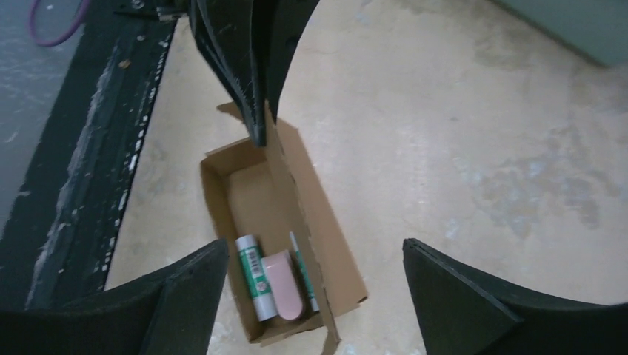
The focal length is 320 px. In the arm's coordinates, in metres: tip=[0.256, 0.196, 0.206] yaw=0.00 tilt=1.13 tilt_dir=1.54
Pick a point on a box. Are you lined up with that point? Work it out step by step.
Box: at (266, 201)
Spot straight below the gripper: (307, 265)
Gap right in the picture ≈ -0.045 m
Gap up in the picture ≈ 0.068 m
Picture right, in the arm's axes = (cos(yaw), sin(yaw)) = (cos(0.00), sin(0.00)) = (1.000, 0.000)
Picture up, in the arm's axes = (-sin(yaw), cos(yaw)) = (0.000, 1.000)
Move = gap right * picture right + gap up * picture up = -0.045 * (1.000, 0.000) + 0.068 * (0.000, 1.000) = (-0.045, 0.068) m
New position = tip + move = (0.256, 0.196) + (-0.045, 0.068) = (0.211, 0.264) m
Length of the move = sqrt((-0.045)^2 + 0.068^2) = 0.082 m
Lined up (within 0.02 m)? 0.082 >= 0.02, so no
